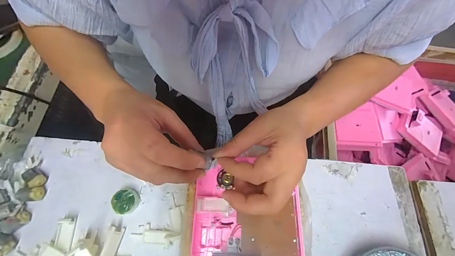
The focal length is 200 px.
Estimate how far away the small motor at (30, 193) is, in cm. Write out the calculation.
Edges: (14, 195), (46, 192)
Actual size ≈ 4.5 cm
Size in pixels = sqrt((46 - 14)^2 + (195 - 192)^2) = 32 px
Distance = focal length * actual size / size in pixels = 200 * 4.5 / 32 = 28.1 cm
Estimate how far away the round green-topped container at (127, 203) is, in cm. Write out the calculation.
Edges: (110, 201), (140, 201)
Actual size ≈ 4.2 cm
Size in pixels = 140 - 110 = 30 px
Distance = focal length * actual size / size in pixels = 200 * 4.2 / 30 = 28.0 cm
